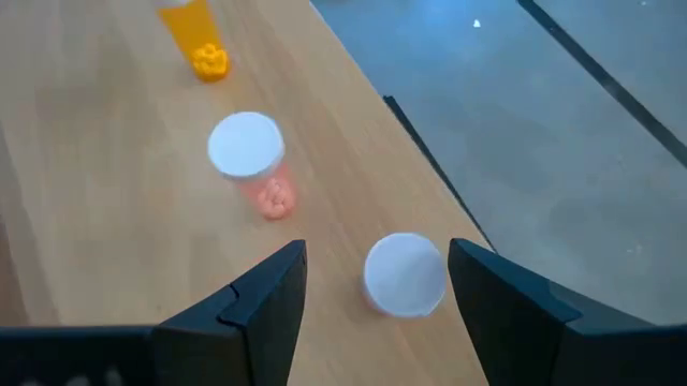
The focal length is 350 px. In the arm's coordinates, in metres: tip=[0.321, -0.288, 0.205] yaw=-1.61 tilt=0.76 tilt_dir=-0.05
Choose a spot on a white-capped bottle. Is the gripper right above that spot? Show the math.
White-capped bottle: pixel (405, 275)
Where the gripper would land: (383, 254)
Gap right in the image ~ 0.007 m
Gap up in the image ~ -0.007 m
Image right, in the arm's axes = (cos(yaw), sin(yaw)) = (cos(-1.61), sin(-1.61)) = (-0.039, -0.999)
Image up, in the arm's axes = (-sin(yaw), cos(yaw)) = (0.999, -0.039)
Move = gap right * image right + gap up * image up = 0.007 * (-0.039, -0.999) + (-0.007) * (0.999, -0.039) = (-0.007, -0.007) m
Goal = tip + move = (0.321, -0.288) + (-0.007, -0.007) = (0.314, -0.295) m
Distance to move = sqrt((-0.007)**2 + (-0.007)**2) = 0.010 m
Lined up (within 0.02 m)? 0.010 < 0.02, so yes
